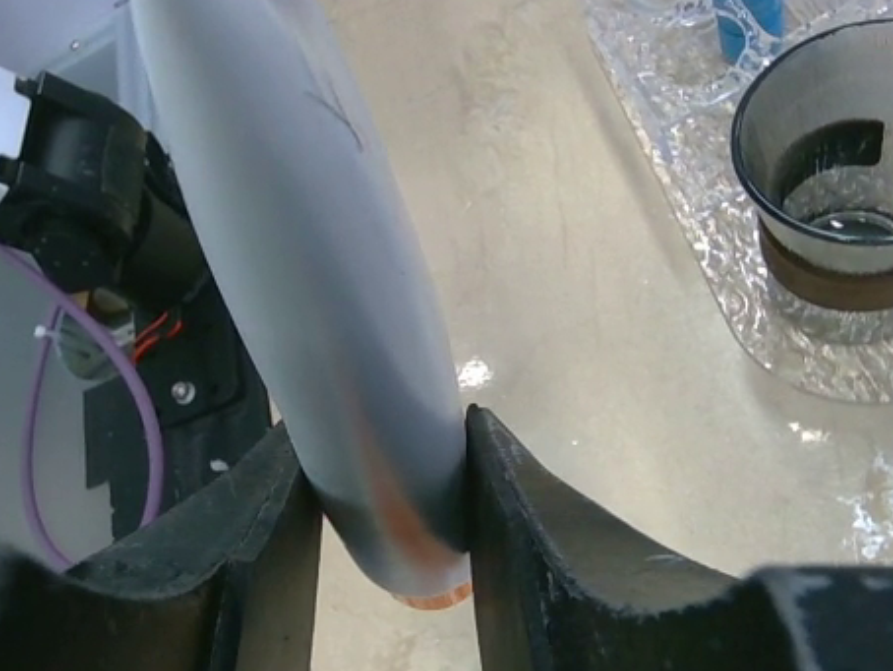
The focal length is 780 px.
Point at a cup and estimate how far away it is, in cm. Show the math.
Location: (874, 138)
Opposite edges: (874, 22), (874, 309)
Size in pixels = 309 - 22 = 287 px
Real size: about 9.8 cm
Depth = focal length * real size / size in pixels = 780 * 9.8 / 287 = 26.6 cm
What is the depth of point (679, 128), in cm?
39.0
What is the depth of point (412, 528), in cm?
12.1
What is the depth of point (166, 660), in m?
0.05
